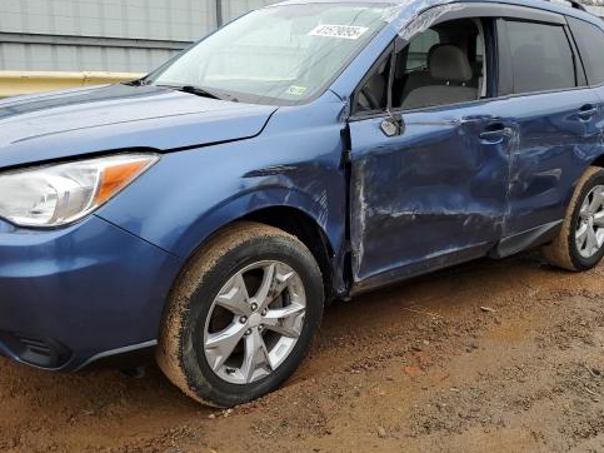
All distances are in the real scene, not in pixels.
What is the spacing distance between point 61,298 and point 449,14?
2536 millimetres

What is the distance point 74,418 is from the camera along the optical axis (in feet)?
8.91

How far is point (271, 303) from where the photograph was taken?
289 cm

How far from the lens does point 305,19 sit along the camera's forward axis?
3.65 meters

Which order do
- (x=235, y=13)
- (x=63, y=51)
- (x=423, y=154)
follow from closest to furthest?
(x=423, y=154)
(x=63, y=51)
(x=235, y=13)

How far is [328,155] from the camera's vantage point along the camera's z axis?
2.91m

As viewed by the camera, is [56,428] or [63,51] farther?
[63,51]

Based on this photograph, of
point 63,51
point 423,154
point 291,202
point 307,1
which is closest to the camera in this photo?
point 291,202

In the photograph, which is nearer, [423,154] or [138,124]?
[138,124]

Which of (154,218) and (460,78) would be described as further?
(460,78)

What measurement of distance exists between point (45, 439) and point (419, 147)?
2.12m

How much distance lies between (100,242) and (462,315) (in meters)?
2.41

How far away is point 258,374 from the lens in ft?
9.36

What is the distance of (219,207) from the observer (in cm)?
253

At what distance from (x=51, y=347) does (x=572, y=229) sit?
3.56 m

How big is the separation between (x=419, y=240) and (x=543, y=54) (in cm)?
173

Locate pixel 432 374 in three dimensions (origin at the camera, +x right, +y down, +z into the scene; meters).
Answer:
(0.62, 0.71, 3.22)

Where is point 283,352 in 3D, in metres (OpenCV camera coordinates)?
(-0.08, 0.55, 2.93)

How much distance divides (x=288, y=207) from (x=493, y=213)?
152 cm

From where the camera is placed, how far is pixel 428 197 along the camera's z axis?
11.0ft

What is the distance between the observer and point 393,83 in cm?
328

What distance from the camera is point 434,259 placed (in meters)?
3.54

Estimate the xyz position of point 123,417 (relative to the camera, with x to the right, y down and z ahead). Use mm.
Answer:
(-744, 793, 2747)
